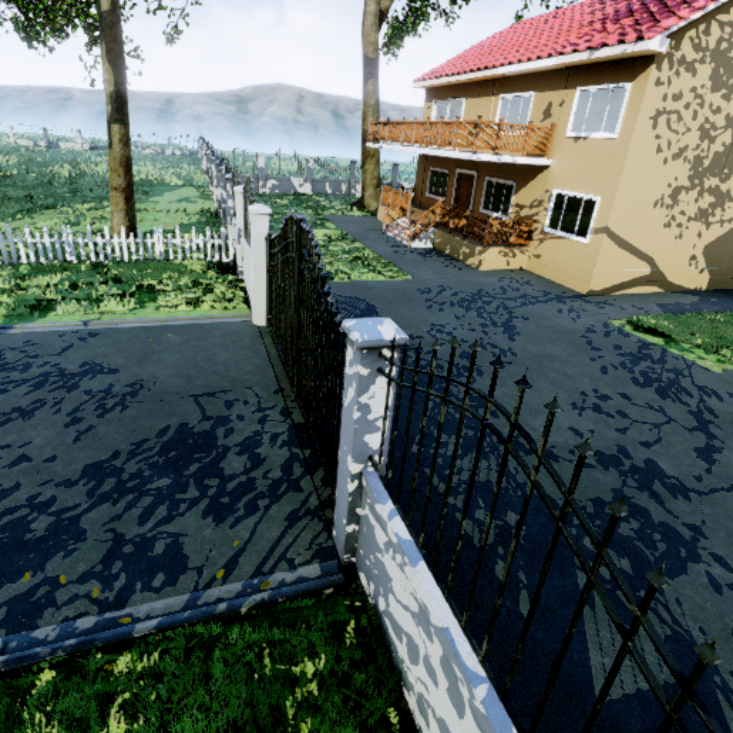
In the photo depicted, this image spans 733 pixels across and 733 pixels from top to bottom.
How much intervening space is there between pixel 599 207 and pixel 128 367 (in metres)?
13.3

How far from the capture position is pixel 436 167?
2177 centimetres

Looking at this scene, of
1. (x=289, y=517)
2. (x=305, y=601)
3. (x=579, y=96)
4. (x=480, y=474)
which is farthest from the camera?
(x=579, y=96)

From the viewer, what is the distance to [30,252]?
38.1 feet

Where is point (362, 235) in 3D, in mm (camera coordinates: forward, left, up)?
(19878, 203, 5875)

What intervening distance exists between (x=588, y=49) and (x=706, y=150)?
15.1 feet

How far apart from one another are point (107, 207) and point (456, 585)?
21.8 meters

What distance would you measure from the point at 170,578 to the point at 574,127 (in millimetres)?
15812

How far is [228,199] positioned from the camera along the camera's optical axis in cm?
1464

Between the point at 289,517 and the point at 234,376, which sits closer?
the point at 289,517

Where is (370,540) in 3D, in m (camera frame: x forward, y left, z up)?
(4.23, -0.03, -1.54)

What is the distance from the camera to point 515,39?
18092 mm

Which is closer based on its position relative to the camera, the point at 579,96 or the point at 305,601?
the point at 305,601

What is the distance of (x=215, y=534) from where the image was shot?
193 inches

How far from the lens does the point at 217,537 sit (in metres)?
4.87

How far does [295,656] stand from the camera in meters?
3.85

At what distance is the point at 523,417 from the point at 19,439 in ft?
23.7

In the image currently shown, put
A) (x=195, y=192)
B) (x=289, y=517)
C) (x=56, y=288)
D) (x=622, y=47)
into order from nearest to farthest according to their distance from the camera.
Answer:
(x=289, y=517) → (x=56, y=288) → (x=622, y=47) → (x=195, y=192)

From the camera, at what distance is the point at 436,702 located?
3.23 meters

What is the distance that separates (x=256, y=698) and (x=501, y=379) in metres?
6.46

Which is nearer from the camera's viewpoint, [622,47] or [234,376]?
[234,376]

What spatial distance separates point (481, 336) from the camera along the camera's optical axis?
10.5 meters

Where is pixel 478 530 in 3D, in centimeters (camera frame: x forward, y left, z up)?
(533, -126, -183)
